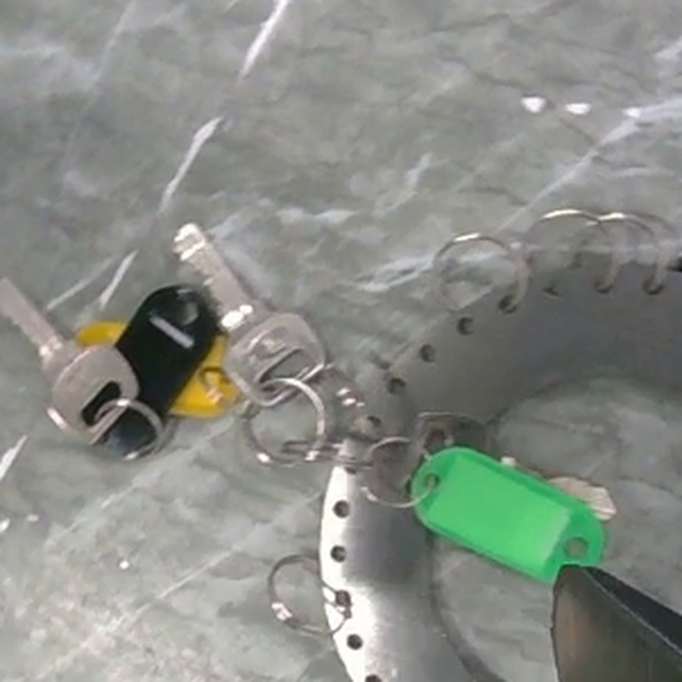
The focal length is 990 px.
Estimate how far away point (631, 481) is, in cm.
24.1
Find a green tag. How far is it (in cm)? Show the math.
Location: (506, 510)
Edges: (415, 472), (599, 559)
Size in the image = sqrt((599 - 415)**2 + (559 - 472)**2) = 204 px
Physical size ~ 5.0 cm
Depth = focal length * physical size / size in the image = 990 * 5.0 / 204 = 24.3 cm
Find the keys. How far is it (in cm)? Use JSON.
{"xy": [137, 368], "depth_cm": 25.6}
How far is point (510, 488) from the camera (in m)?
0.239
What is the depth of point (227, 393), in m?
0.256
